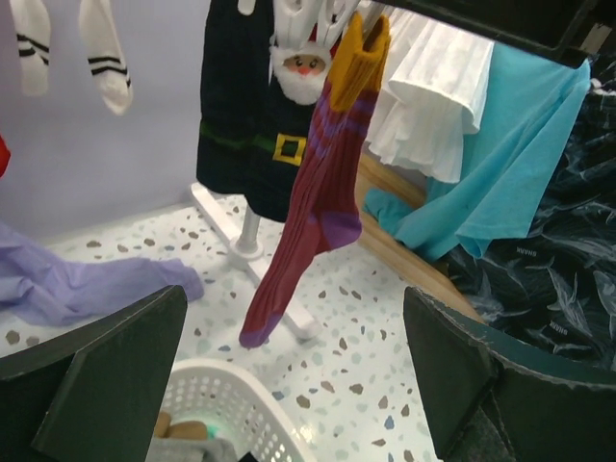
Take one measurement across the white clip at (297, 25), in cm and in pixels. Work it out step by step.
Physical size ≈ 3.6 cm
Endpoints: (274, 25), (314, 25)
Apparent size = 314 - 274 = 40 px
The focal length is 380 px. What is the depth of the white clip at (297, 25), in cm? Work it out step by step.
Distance from the camera = focal length * physical size / apparent size = 380 * 3.6 / 40 = 34.2 cm
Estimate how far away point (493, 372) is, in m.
0.077
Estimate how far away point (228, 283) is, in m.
0.574
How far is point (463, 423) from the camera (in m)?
0.092
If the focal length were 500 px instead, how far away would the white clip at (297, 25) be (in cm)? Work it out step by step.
Distance from the camera = focal length * physical size / apparent size = 500 * 3.6 / 40 = 45.0 cm
